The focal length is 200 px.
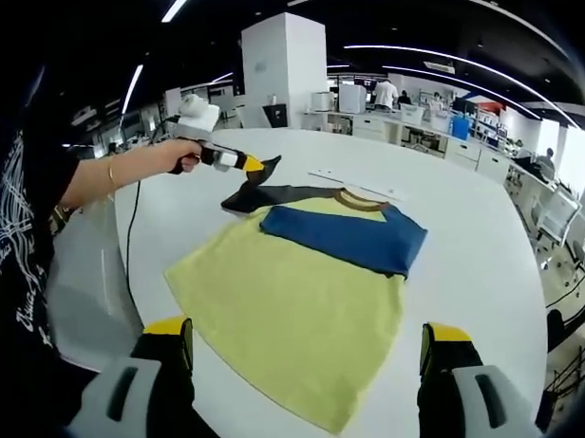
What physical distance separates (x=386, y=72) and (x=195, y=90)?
20.129 ft

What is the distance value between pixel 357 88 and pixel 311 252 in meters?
2.396

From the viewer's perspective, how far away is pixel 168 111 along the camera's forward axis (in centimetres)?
470.2

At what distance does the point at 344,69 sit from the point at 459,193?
6773 mm

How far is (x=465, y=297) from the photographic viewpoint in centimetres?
20.9

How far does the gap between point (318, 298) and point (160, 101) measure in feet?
23.463

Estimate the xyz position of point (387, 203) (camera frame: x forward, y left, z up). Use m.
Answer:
(0.432, -0.223, 0.039)

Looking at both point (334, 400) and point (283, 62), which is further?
point (283, 62)

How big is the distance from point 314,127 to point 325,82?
0.880 meters

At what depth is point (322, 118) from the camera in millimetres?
2982

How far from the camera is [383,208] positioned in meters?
0.419

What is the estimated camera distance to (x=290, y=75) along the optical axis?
2.290m

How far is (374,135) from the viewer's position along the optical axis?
2.086 m

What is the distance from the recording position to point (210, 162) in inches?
12.36

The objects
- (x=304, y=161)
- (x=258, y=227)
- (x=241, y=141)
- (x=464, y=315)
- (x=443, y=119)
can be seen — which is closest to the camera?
(x=464, y=315)

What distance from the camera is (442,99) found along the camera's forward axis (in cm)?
389.6

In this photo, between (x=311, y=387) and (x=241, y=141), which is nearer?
(x=311, y=387)

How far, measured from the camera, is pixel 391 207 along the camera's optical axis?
0.418m

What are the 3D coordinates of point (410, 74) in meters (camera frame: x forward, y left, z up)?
(4.154, -3.527, 4.588)

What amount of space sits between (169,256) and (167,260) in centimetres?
1.1

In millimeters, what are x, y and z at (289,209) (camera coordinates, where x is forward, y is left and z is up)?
(432, 7, 19)

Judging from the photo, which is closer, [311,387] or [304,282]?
[311,387]

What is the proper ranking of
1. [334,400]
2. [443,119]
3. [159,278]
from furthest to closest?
[443,119] → [159,278] → [334,400]
